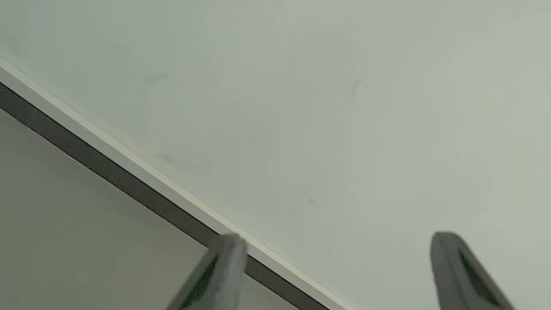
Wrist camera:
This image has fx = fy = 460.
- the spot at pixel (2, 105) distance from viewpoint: 0.703 meters
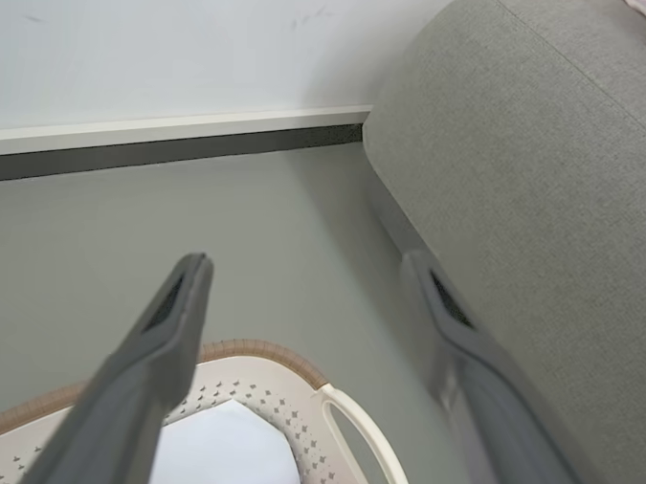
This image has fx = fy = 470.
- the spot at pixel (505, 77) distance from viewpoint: 0.416 meters
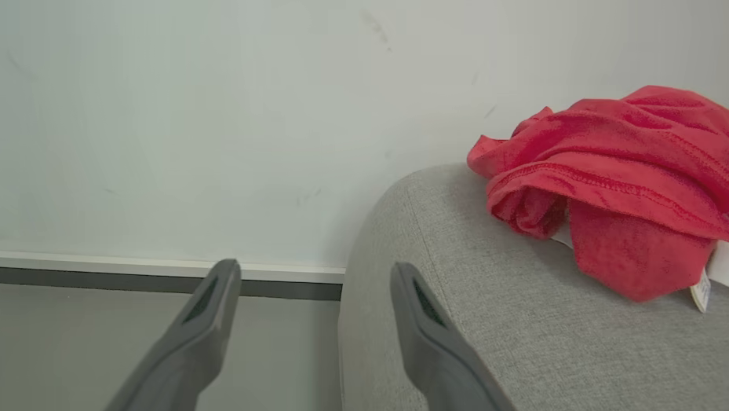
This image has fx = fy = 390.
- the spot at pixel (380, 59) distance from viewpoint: 0.469 meters
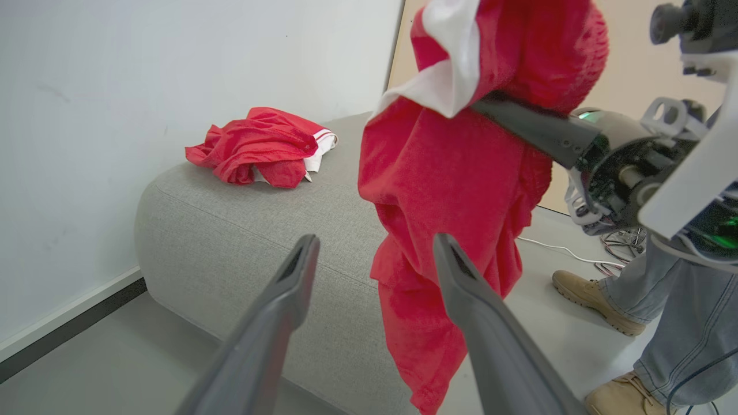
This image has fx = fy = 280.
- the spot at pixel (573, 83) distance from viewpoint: 0.129 meters
